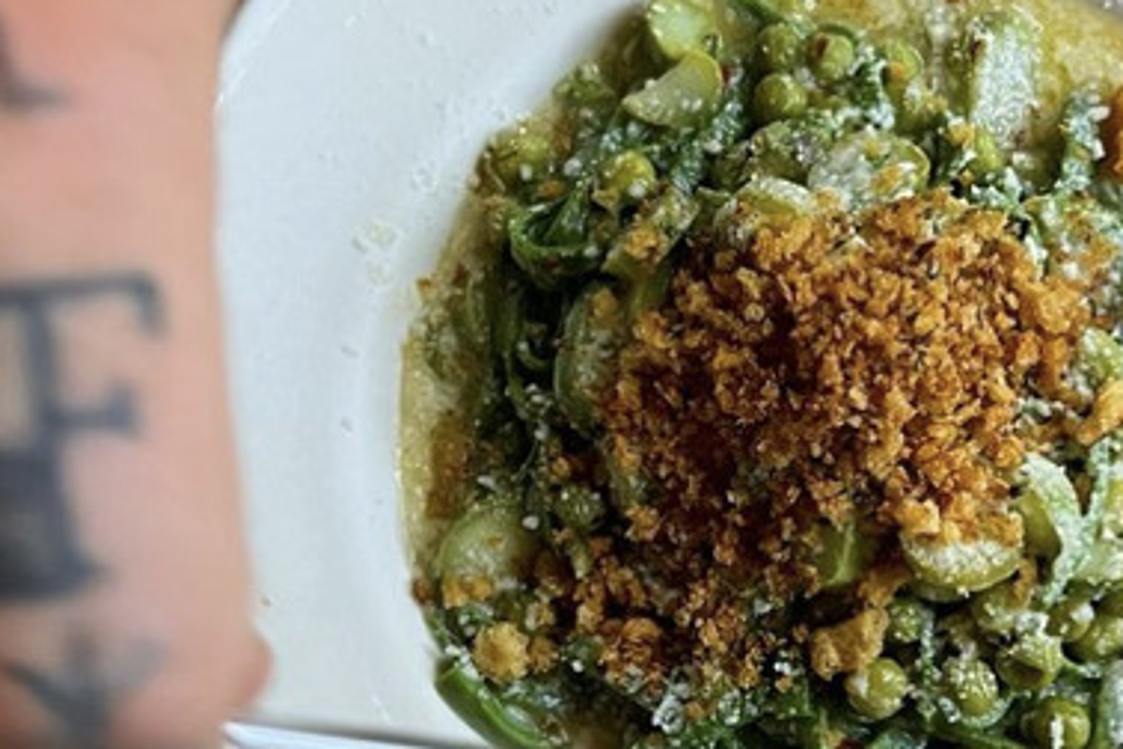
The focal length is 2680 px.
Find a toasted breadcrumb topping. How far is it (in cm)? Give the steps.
Position in the image: (821, 429)
Opposite edges: (583, 631), (1017, 239)
Apparent span = √((1017 - 583)² + (631 - 239)²) = 585 px
True span ≈ 8.9 cm
Depth = focal length × true span / apparent span = 2680 × 8.9 / 585 = 40.8 cm
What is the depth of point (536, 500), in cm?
43.8
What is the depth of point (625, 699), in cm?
43.8
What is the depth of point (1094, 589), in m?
0.431
